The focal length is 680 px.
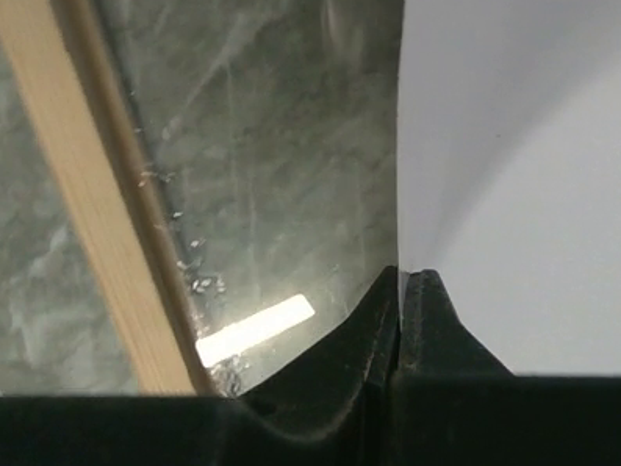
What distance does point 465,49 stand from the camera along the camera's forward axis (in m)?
0.20

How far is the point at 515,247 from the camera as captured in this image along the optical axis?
216 mm

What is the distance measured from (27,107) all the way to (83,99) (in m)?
0.01

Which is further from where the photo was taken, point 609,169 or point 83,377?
point 83,377

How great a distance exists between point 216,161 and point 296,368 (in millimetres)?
128

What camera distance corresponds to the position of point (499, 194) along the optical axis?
0.689 ft

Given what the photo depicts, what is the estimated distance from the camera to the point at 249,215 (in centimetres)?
21.7

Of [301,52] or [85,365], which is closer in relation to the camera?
[301,52]

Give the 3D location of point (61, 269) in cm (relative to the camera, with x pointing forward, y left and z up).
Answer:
(22.3, 7.3, -1.1)

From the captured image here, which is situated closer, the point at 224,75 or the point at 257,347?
the point at 224,75

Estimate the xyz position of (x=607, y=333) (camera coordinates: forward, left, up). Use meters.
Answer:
(0.225, -0.104, -0.036)

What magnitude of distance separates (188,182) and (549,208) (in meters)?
0.11

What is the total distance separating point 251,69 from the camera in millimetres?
202

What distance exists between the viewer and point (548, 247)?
0.21 meters

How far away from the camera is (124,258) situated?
202 millimetres

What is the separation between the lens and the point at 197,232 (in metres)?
0.22

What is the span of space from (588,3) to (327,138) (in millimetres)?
89

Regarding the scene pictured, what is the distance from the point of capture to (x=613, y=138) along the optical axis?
0.20 m

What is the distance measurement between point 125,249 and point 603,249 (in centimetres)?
14.8

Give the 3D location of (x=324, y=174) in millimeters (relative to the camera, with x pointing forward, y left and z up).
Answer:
(213, -5, 18)

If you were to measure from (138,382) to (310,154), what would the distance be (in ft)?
0.28
